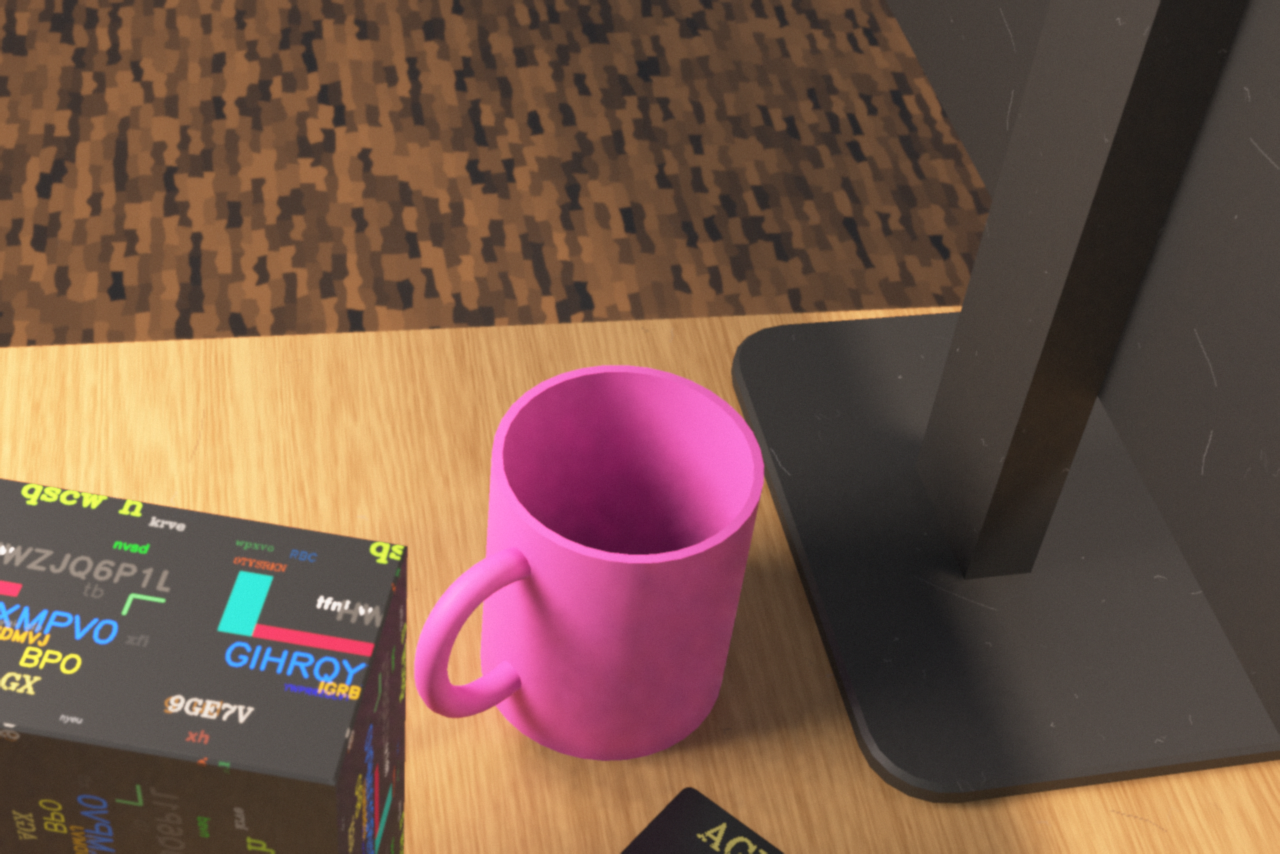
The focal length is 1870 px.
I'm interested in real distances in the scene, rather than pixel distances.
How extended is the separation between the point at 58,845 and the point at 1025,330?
1.073 ft

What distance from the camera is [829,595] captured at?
2.105 feet

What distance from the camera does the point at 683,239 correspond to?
7.232 ft

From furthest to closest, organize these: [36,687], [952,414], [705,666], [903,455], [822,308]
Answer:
1. [822,308]
2. [903,455]
3. [952,414]
4. [705,666]
5. [36,687]

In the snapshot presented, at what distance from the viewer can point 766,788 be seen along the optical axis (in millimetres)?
596

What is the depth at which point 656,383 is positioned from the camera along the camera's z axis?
58.5 cm

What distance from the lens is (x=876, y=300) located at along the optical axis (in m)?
2.160

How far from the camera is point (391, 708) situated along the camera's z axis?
0.443 meters

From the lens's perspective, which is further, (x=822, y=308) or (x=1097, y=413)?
(x=822, y=308)

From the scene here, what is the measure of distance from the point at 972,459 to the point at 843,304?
1526 mm

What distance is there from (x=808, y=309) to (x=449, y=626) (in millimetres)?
1632

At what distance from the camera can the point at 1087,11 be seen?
527mm

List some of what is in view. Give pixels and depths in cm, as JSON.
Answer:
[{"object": "mug", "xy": [594, 613], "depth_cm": 54.6}]

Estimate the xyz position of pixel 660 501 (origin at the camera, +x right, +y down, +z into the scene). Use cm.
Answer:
(0.7, 2.5, 62.1)

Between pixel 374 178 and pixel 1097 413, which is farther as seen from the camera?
pixel 374 178

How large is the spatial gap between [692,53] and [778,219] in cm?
35.0

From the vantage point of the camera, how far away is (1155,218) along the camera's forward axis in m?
0.544

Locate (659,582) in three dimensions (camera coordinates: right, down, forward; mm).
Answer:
(6, 45, 537)
